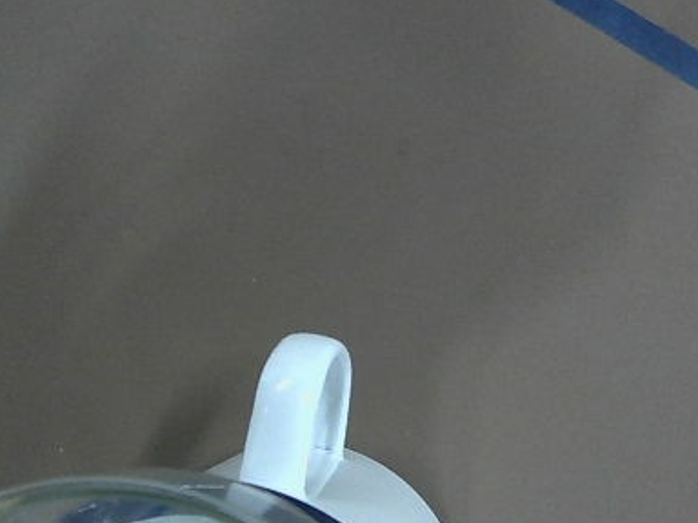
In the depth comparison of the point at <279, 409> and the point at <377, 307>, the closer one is the point at <279, 409>.
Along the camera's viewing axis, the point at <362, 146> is 261 millimeters out.
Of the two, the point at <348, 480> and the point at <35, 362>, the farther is the point at <35, 362>.
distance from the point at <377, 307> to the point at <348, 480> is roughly 54 millimeters
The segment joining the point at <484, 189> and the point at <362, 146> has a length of 39 millimeters.
